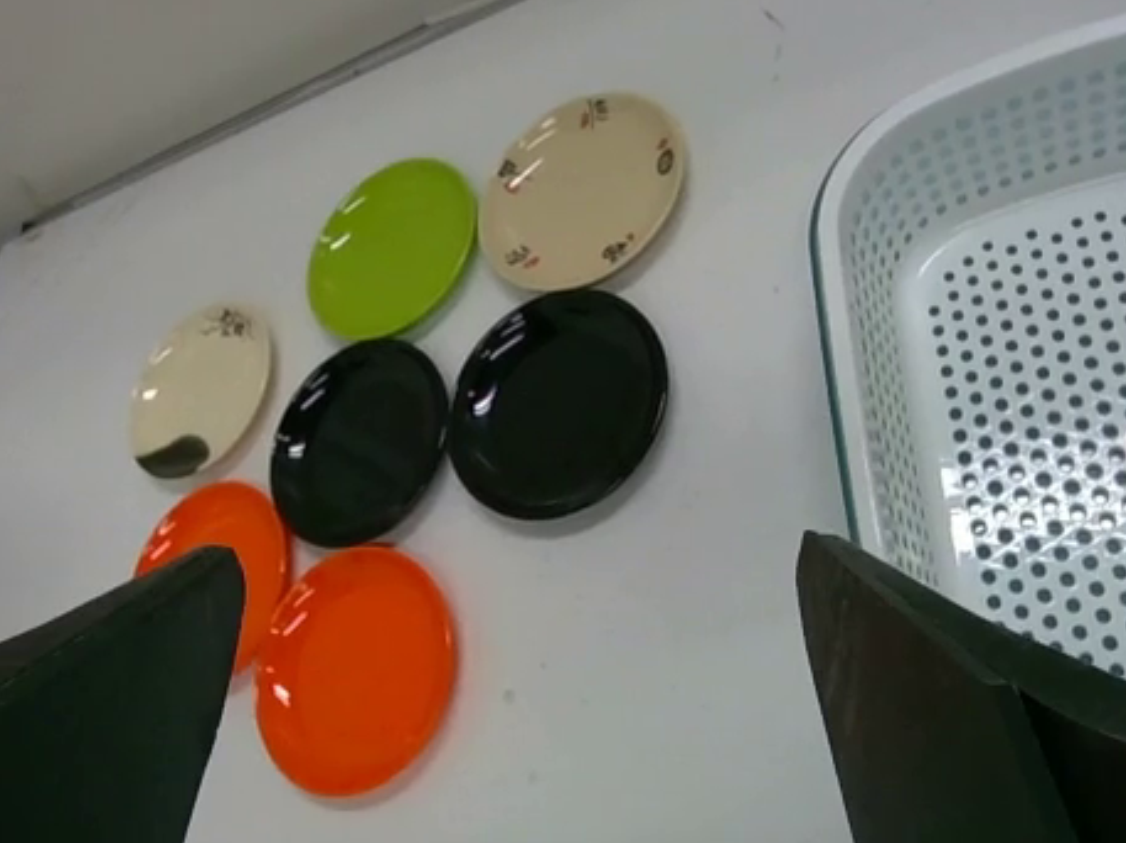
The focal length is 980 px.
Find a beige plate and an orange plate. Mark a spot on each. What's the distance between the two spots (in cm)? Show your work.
Beige plate: pixel (582, 193), depth ≈ 65.0 cm
Orange plate: pixel (358, 661), depth ≈ 59.9 cm
Difference in the image plane ≈ 33.1 cm
Depth difference = 65.0 − 59.9 = 5.1 cm
Distance = √(difference in the image plane² + depth difference²) = √(33.1² + 5.1²) = 33.5 cm
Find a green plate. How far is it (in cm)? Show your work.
Location: (390, 255)
Opposite edges: (321, 321), (464, 178)
Size in the image = √((464 − 321)² + (321 − 178)²) = 202 px
True size ≈ 14.7 cm
Depth = focal length × true size ÷ size in the image = 980 × 14.7 ÷ 202 = 71.3 cm
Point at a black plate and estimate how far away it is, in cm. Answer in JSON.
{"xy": [560, 393], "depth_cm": 59.7}
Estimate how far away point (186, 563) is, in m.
0.132
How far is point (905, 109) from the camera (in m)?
0.457
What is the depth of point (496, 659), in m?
0.561
